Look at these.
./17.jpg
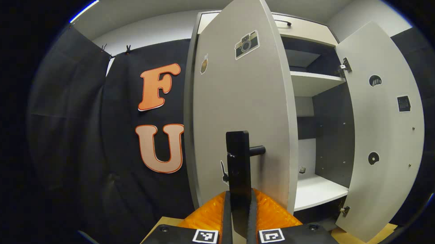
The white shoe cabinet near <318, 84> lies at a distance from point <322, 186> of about 42.0cm.
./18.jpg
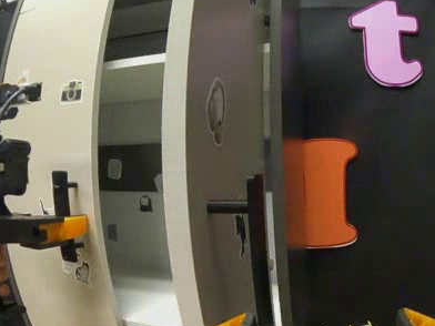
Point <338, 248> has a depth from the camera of 58.1cm.
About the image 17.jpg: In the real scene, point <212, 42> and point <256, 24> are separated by 14.2cm, point to point.
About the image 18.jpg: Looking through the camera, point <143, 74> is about 40.3cm away.
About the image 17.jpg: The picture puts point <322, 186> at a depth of 35.6cm.
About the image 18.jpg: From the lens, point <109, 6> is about 35.3cm away.
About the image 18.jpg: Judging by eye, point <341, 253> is 57.7cm from the camera.
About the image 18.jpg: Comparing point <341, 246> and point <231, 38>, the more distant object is point <341, 246>.
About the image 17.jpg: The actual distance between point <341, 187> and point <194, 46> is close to 69.4cm.
